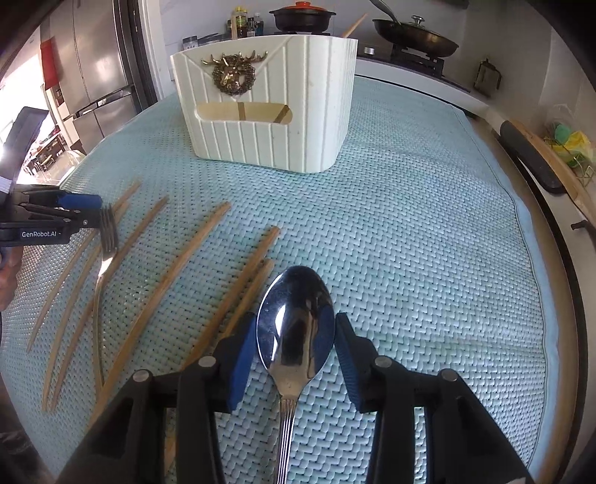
Query: Of the two, the cream holder near (268, 112) and the spoon near (294, 294), which is closest to the camera?
Result: the spoon
Query: the spot at (268, 330) or the green woven mat near (410, 242) nearer to camera
Result: the spot at (268, 330)
Query: The spot at (472, 360) nearer to the lens than the spot at (375, 155)? Return a boolean.
Result: true
Query: Relative to the spot at (476, 297), how far back does the spot at (155, 131) sit (cm)?
Result: 15.8 centimetres
Query: how about the spot at (341, 258), is it farther than 20 centimetres from the camera
Return a boolean.
Result: false
Query: How far does the camera sit from the spot at (331, 80) (cm)?
Result: 12.6 centimetres
Query: Taking depth into account, what's the distance between the spot at (155, 131) and the green woven mat near (410, 242) (cm)?
Result: 40.1 centimetres
